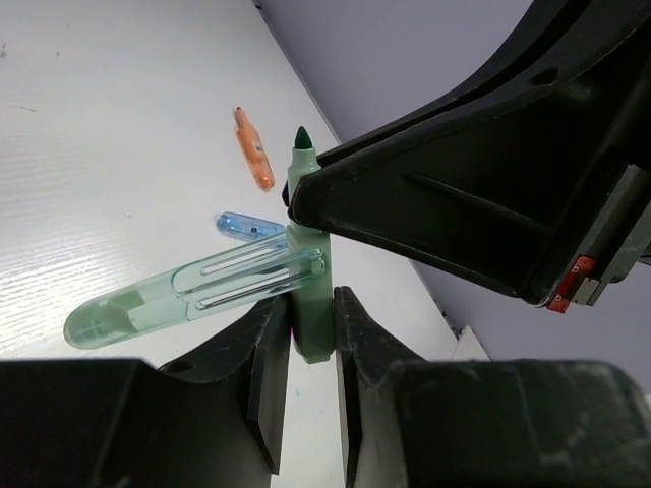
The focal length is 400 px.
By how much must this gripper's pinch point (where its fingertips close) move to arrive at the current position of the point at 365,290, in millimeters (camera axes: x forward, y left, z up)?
(387, -56, -38)

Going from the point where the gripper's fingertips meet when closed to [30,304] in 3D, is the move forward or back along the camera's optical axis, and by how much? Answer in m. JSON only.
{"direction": "forward", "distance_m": 0.096}

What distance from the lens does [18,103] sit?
11.76 inches

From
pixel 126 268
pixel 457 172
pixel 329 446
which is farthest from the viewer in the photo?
pixel 329 446

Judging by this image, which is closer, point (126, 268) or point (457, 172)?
point (457, 172)

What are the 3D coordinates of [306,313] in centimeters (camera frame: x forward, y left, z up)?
(13.1, 0.7, -2.1)

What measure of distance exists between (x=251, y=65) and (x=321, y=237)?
1.786 ft

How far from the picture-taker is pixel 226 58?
0.545m

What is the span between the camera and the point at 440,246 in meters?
0.130

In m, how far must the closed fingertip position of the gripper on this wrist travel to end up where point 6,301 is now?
0.209

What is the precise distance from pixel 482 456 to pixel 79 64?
1.456 ft

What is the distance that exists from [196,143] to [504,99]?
0.371 m

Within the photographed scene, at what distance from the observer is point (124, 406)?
3.4cm

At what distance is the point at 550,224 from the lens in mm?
127

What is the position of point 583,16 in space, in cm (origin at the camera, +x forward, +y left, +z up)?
(11.9, -7.7, 7.0)

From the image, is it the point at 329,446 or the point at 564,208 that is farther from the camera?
the point at 329,446

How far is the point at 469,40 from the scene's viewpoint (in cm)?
60.3

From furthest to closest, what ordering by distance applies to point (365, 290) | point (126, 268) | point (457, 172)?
point (365, 290)
point (126, 268)
point (457, 172)

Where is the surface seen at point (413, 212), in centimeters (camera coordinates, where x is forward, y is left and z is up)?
(12.4, -2.6, 1.1)

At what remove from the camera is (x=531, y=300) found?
13.0cm

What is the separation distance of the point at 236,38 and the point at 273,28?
0.196 m

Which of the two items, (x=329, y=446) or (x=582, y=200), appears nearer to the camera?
(x=582, y=200)

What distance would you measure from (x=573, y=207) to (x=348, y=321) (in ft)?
0.261

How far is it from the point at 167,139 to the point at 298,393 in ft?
0.916

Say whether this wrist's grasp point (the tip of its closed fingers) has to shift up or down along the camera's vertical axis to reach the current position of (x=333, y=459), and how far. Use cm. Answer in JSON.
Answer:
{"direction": "down", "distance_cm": 17.8}

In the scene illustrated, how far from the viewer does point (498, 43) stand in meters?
0.584

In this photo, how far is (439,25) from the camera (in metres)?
0.618
